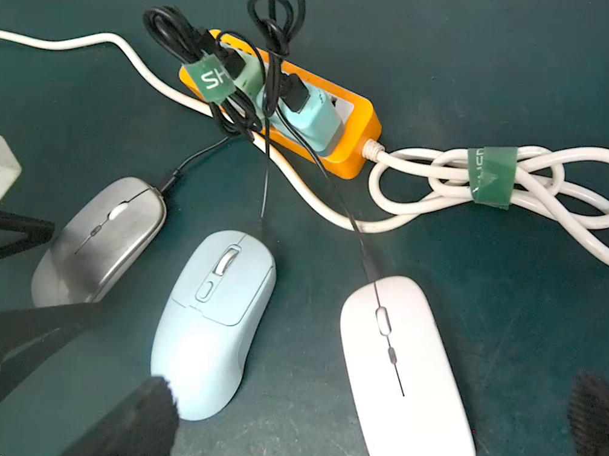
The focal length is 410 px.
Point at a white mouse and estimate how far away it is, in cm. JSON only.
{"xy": [408, 402], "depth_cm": 23.0}
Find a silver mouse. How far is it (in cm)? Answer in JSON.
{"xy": [94, 249], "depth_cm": 30.1}
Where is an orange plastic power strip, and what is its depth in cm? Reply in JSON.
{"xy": [344, 161], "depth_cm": 27.6}
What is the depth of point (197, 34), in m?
0.215
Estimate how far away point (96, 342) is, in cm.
29.7
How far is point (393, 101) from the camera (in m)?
0.318
